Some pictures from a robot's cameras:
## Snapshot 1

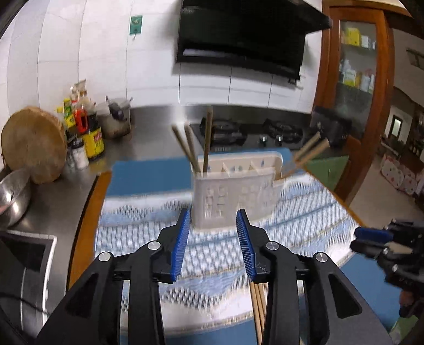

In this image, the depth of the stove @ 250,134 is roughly 95.1 cm.
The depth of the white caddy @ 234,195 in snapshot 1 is 29.9 cm.
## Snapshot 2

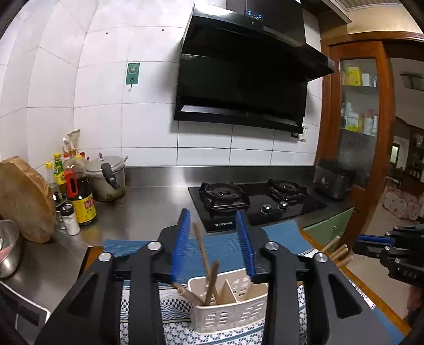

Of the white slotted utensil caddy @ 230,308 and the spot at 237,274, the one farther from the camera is the spot at 237,274.
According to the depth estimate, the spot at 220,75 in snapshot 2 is 80.3 cm from the camera.
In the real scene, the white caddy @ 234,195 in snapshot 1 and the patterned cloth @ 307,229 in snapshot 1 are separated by 22.5 cm, point to point.
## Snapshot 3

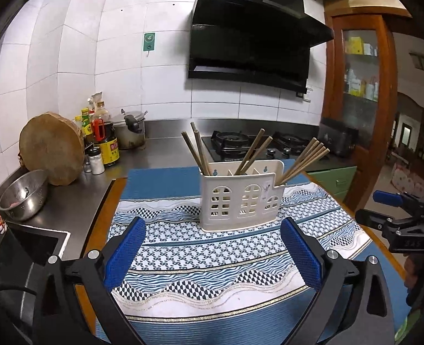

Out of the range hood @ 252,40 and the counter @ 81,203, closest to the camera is the counter.
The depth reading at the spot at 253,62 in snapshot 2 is 81.5 cm.
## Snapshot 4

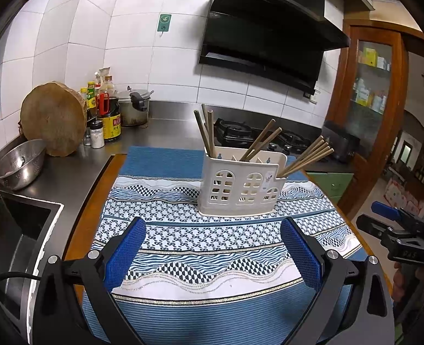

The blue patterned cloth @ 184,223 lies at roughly 34.2 cm from the camera.
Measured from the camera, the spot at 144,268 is 24.0 cm away.
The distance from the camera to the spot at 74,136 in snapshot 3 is 43.9 cm.
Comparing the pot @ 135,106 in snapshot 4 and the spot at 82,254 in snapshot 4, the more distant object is the pot @ 135,106 in snapshot 4.
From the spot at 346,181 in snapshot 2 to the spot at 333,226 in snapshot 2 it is 29.8 cm.
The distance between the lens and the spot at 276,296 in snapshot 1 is 4.7 cm.
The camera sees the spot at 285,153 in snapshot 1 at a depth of 64.4 cm.
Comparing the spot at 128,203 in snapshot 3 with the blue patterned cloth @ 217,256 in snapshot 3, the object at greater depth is the spot at 128,203 in snapshot 3.
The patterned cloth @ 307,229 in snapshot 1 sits 35.2 cm from the camera.
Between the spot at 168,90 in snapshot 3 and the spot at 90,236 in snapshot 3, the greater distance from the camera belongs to the spot at 168,90 in snapshot 3.
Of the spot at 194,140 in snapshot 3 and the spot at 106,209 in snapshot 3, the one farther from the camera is the spot at 194,140 in snapshot 3.
